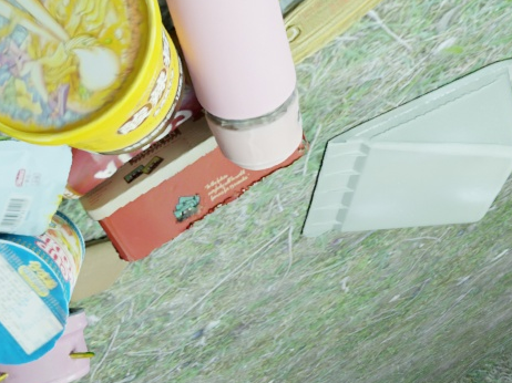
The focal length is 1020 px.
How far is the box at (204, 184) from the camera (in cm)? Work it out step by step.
Edges: (123, 260), (304, 146)
Real size ≈ 16.2 cm
Size in the image = sqrt((304 - 123)^2 + (260 - 146)^2) = 214 px
Distance from the camera = focal length * real size / size in the image = 1020 * 16.2 / 214 = 77.2 cm
